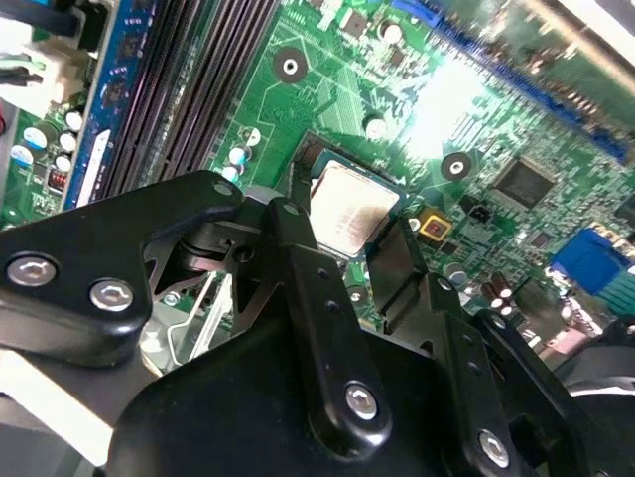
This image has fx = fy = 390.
The nearer to the camera, of point 542,388 and point 497,224, is point 542,388.
Along the camera's viewing axis, point 168,245 is 9 centimetres out.
Of point 291,82 and point 62,309, the one nearer the lens is point 62,309.
distance from point 258,332 to point 62,309 is roughly 3 centimetres
In this image, the depth of point 83,282 is roughly 6 centimetres.
Measured from the camera, point 258,332 is 7 centimetres away.
